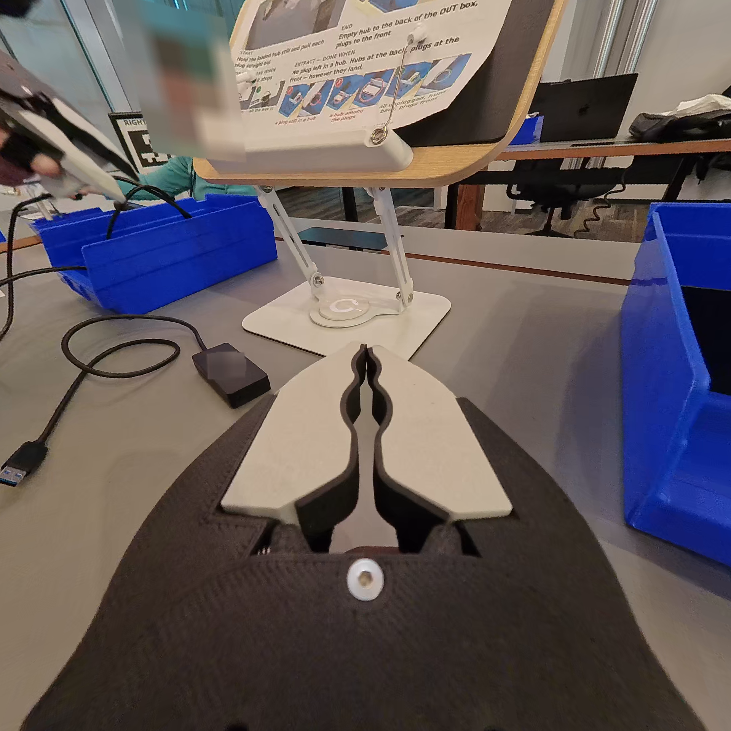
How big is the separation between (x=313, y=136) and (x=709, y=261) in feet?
1.19

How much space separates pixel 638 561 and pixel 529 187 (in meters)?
2.53

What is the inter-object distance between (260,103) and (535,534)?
0.39m

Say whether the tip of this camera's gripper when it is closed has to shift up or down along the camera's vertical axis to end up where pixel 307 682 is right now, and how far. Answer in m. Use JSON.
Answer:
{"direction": "down", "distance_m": 0.049}

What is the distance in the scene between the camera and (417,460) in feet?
0.25

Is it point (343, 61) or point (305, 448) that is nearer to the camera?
point (305, 448)

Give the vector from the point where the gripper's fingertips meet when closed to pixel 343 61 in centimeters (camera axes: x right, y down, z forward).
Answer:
(-1.8, -23.7, 10.2)

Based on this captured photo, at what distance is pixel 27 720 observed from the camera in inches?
1.59

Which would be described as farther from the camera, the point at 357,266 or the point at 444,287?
the point at 357,266

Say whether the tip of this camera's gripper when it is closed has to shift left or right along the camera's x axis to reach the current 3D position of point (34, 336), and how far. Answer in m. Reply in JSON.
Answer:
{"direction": "left", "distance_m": 0.443}

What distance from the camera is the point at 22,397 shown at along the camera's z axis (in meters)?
0.31

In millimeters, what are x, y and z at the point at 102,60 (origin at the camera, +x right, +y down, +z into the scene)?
(-3125, -3633, 3651)

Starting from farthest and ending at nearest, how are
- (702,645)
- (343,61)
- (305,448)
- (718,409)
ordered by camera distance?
(343,61), (718,409), (702,645), (305,448)

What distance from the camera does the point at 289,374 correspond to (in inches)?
11.67

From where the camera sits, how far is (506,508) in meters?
0.07

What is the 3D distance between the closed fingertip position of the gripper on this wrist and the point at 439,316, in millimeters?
227

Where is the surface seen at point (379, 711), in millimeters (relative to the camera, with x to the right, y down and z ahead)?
(2, 43, 38)

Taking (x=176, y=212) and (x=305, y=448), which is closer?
(x=305, y=448)

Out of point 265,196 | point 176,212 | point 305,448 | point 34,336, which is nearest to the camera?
point 305,448

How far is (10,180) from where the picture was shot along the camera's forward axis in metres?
0.33

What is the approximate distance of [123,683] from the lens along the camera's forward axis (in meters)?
0.04

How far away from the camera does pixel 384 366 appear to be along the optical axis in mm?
111

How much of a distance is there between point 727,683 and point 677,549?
1.96 inches

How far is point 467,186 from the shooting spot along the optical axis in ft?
8.08

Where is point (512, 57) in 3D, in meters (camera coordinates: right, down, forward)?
(0.087, -0.182, 0.182)

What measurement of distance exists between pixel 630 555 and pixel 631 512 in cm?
2.4

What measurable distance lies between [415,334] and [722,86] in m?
4.51
